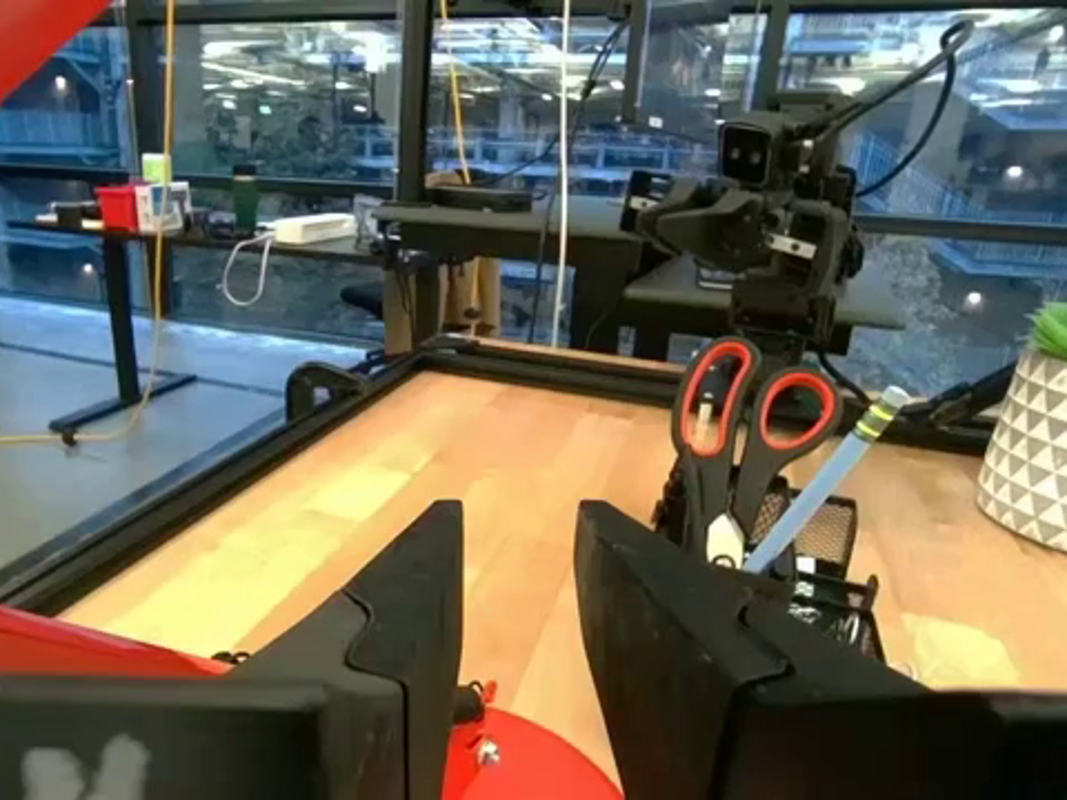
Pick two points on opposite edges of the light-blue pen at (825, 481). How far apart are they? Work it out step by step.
Real span ≈ 8.4 cm
Edge pixels: (752, 572), (900, 389)
Span in pixels = √((900 − 752)² + (572 − 389)²) = 235 px
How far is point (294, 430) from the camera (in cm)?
61.1
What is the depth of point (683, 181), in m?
0.577
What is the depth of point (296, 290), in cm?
366.3
